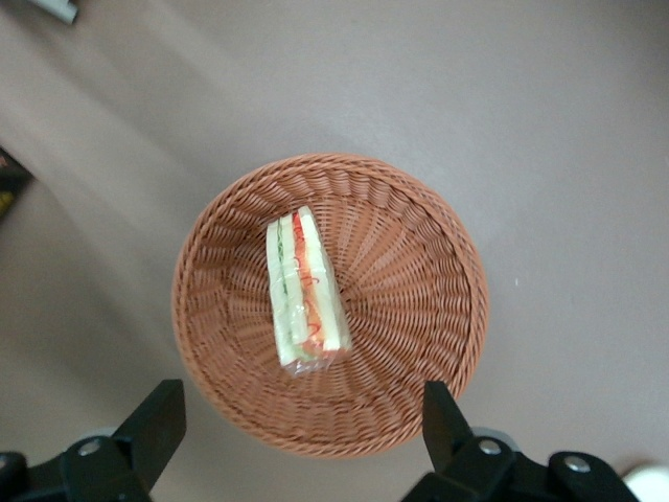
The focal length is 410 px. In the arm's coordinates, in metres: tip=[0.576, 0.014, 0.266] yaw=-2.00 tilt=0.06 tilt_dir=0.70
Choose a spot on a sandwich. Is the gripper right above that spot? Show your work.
Sandwich: pixel (302, 293)
Going straight down, the gripper lands at: (332, 291)
Offset right in the picture ≈ -0.024 m
Offset up in the picture ≈ -0.001 m
Picture right, in the arm's axes = (cos(yaw), sin(yaw)) = (cos(-2.00), sin(-2.00)) = (-0.416, -0.909)
Picture up, in the arm's axes = (-sin(yaw), cos(yaw)) = (0.909, -0.416)
Move = offset right * picture right + offset up * picture up = -0.024 * (-0.416, -0.909) + (-0.001) * (0.909, -0.416) = (0.009, 0.022) m
Target = tip + move = (0.576, 0.014) + (0.009, 0.022) = (0.585, 0.036) m
Distance to move = sqrt(0.009^2 + 0.022^2) = 0.024 m
Lined up (within 0.02 m)? 0.024 >= 0.02, so no
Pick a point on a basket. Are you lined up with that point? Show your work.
Basket: pixel (418, 314)
Going straight down, the gripper lands at: (332, 291)
Offset right in the picture ≈ 0.083 m
Offset up in the picture ≈ -0.042 m
Picture right, in the arm's axes = (cos(yaw), sin(yaw)) = (cos(-2.00), sin(-2.00)) = (-0.416, -0.909)
Picture up, in the arm's axes = (-sin(yaw), cos(yaw)) = (0.909, -0.416)
Move = offset right * picture right + offset up * picture up = 0.083 * (-0.416, -0.909) + (-0.042) * (0.909, -0.416) = (-0.073, -0.058) m
Target = tip + move = (0.576, 0.014) + (-0.073, -0.058) = (0.503, -0.044) m
Distance to move = sqrt((-0.073)^2 + (-0.058)^2) = 0.093 m
Lined up (within 0.02 m)? 0.093 >= 0.02, so no
